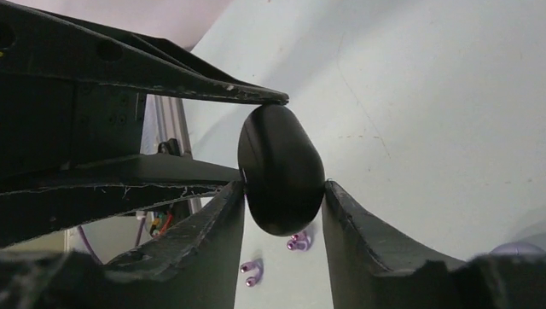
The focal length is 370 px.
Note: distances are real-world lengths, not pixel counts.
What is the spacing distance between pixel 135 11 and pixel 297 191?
0.662 m

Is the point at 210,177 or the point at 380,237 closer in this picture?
the point at 380,237

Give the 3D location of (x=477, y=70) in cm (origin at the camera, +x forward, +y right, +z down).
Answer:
(31.7, 18.2, -7.5)

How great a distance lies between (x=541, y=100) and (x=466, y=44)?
83mm

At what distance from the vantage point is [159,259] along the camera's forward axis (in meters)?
0.070

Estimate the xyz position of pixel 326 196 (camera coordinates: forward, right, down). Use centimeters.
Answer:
(13.1, 1.9, 1.5)

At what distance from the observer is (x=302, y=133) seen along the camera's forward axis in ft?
0.498

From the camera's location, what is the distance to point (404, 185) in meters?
0.349

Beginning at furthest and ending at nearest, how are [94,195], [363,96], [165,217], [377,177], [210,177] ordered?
[165,217], [363,96], [377,177], [210,177], [94,195]

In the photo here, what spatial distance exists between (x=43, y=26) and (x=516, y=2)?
349mm

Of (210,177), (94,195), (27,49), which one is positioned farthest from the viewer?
(210,177)

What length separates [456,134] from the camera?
32.1 centimetres

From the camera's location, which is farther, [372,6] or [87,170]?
[372,6]

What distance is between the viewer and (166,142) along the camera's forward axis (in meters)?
0.668

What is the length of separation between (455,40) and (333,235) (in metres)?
0.302

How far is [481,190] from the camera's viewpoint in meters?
0.300

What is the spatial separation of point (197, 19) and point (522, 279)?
0.762 metres

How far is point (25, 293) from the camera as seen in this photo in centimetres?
3.3

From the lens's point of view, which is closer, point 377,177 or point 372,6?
point 377,177

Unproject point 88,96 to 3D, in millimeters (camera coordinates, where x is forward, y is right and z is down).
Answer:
(164, -82, -26)

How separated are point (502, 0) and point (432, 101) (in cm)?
10.4

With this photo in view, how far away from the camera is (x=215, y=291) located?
0.284 feet

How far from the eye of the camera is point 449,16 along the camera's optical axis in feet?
1.127
